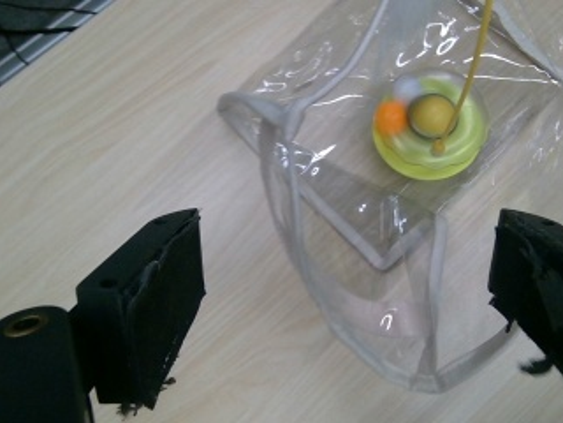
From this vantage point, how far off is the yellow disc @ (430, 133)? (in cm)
approx. 28.4 centimetres

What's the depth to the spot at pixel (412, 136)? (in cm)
approx. 29.1 centimetres

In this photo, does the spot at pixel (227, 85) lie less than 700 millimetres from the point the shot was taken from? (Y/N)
Y

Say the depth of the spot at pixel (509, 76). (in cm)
approx. 33.3 centimetres

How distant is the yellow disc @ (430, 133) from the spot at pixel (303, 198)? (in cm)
approx. 11.7 centimetres

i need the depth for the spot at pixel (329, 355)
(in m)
approx. 0.314 metres

